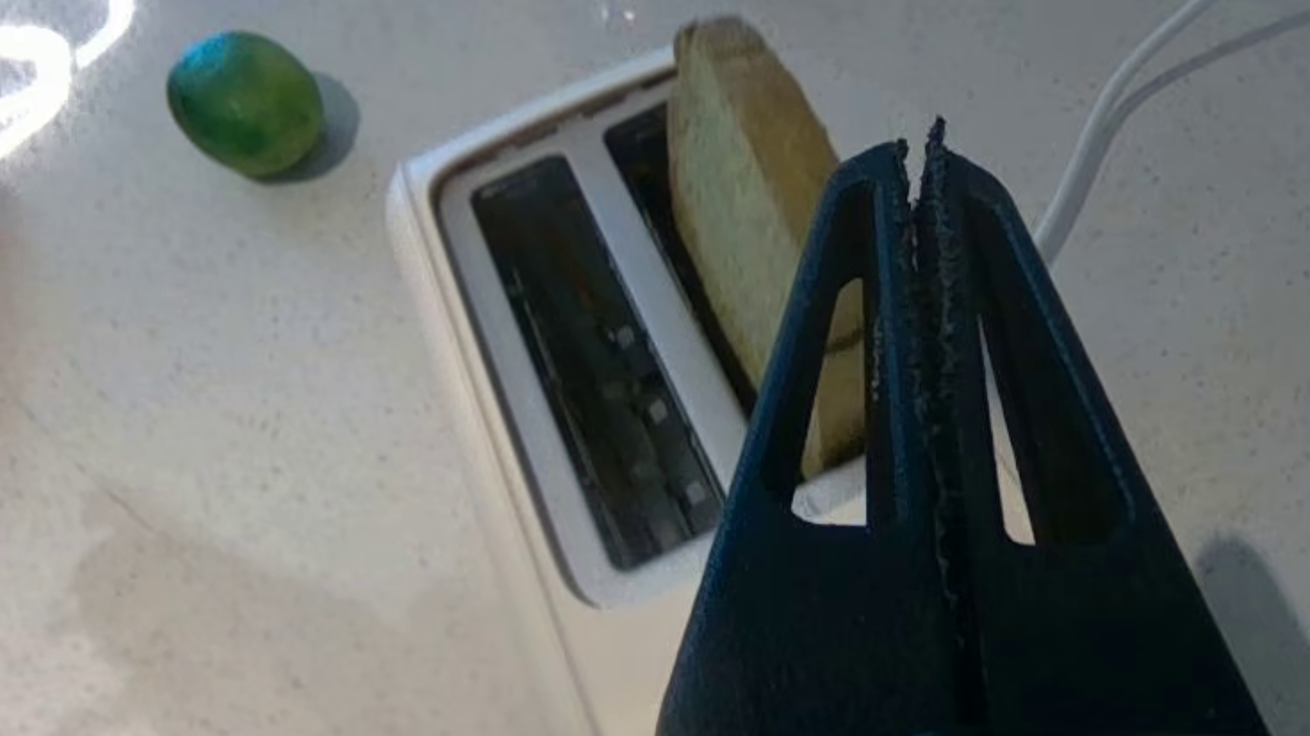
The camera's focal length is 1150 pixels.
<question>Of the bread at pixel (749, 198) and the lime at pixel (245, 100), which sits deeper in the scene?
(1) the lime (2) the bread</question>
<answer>1</answer>
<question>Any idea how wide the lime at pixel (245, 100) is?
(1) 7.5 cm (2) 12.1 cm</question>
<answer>1</answer>
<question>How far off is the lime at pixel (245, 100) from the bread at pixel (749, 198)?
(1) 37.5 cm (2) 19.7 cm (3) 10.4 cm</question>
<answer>1</answer>
